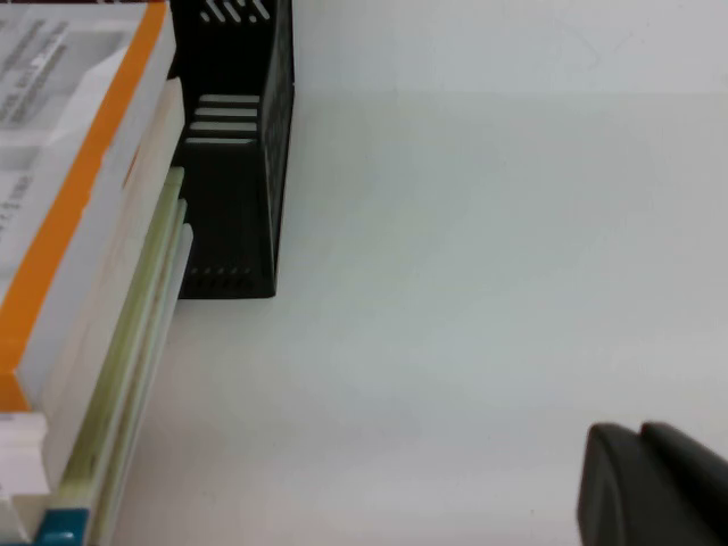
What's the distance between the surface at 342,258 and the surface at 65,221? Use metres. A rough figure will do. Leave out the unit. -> 0.23
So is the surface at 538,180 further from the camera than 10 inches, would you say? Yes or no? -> yes
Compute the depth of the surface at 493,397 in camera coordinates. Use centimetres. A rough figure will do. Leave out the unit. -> 33
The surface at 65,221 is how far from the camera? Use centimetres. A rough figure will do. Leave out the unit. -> 18
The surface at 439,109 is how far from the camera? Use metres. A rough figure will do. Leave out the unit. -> 0.55
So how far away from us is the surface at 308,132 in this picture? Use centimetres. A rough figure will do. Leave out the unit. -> 51
